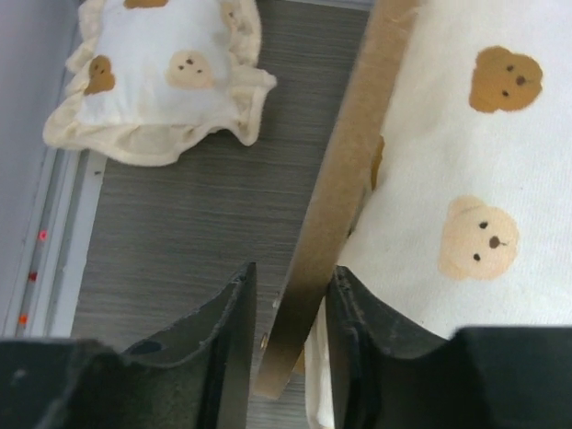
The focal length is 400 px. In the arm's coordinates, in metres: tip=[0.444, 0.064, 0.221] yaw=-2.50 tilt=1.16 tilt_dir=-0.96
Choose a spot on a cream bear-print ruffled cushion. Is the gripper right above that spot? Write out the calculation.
Cream bear-print ruffled cushion: at (170, 85)
Going straight down, the gripper lands at: (295, 270)
Error right in the picture ≈ -0.095 m
Error up in the picture ≈ 0.175 m
Picture right, in the arm's axes = (cos(yaw), sin(yaw)) = (cos(-2.50), sin(-2.50)) = (-0.801, -0.598)
Picture up, in the arm's axes = (-sin(yaw), cos(yaw)) = (0.598, -0.801)
Move = error right × picture right + error up × picture up = -0.095 × (-0.801, -0.598) + 0.175 × (0.598, -0.801) = (0.181, -0.083) m
Target = tip + move = (0.444, 0.064) + (0.181, -0.083) = (0.625, -0.019) m
Length of the move = √(0.181² + (-0.083)²) = 0.199 m
Lined up (within 0.02 m)? 0.199 ≥ 0.02, so no
